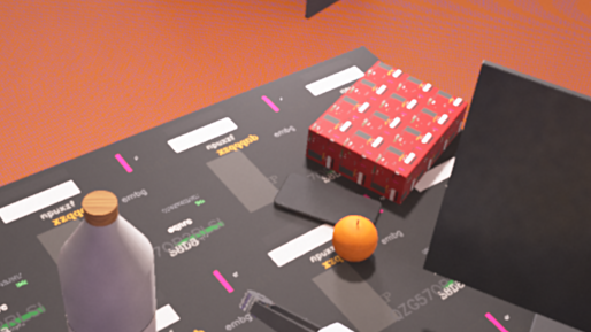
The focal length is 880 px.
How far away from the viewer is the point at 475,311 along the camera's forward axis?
1.139m

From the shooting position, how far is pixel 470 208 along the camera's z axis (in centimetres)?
99.2

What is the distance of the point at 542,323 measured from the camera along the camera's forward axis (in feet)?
3.676

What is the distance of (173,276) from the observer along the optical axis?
1.145 meters

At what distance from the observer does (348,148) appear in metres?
1.259

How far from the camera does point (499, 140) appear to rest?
35.98 inches

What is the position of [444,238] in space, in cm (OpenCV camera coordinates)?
(17.8, 8.7, 104.1)

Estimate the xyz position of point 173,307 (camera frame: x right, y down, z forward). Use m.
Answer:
(-0.151, 0.176, 1.111)

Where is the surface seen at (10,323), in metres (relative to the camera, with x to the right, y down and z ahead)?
(-0.335, 0.187, 1.078)

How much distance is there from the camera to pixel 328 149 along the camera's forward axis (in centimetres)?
128.5

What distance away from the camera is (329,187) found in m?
1.268

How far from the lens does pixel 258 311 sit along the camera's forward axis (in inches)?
37.83
